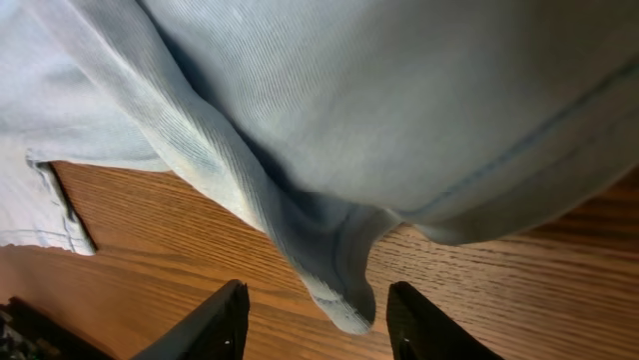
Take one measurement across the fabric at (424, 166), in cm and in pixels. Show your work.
True span ≈ 20.5 cm
Endpoints: (120, 166), (632, 166)
Span in the image = 632 - 120 = 512 px
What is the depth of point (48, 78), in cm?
16.9
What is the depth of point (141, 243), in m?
0.208
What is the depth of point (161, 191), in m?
0.172
